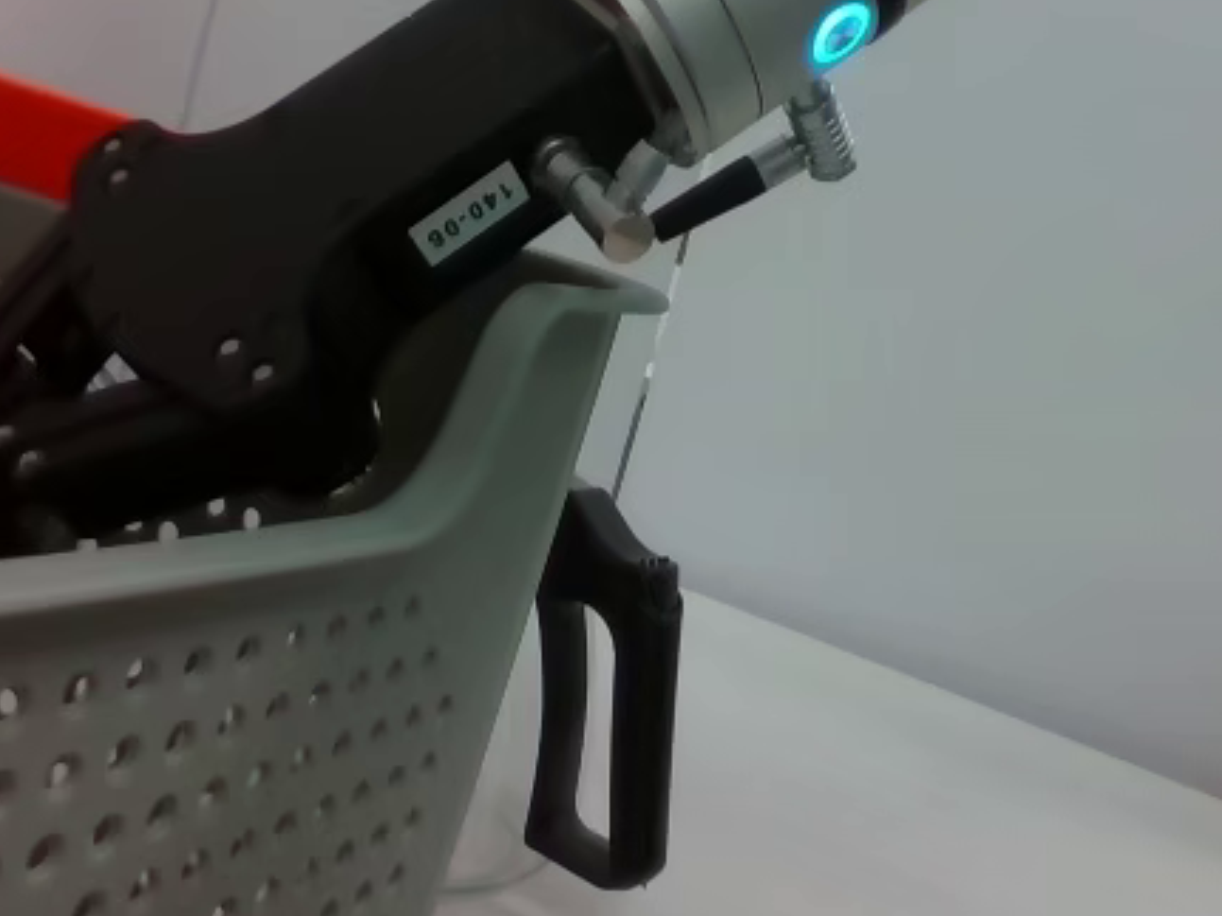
Operator: If you measured the black handle near (599, 568) with a tape, what would you get along its longest side? Round it.
Robot: About 4 inches
